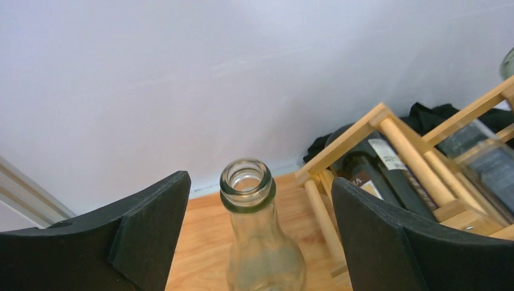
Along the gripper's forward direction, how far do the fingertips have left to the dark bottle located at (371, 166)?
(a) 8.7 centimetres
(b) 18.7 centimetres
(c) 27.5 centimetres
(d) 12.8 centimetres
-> a
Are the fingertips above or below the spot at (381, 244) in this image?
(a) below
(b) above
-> b
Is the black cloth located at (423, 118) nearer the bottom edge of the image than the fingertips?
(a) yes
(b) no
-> b
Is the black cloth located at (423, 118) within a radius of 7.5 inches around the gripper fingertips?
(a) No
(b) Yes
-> a
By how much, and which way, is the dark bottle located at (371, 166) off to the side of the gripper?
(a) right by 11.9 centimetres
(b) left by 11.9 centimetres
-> a
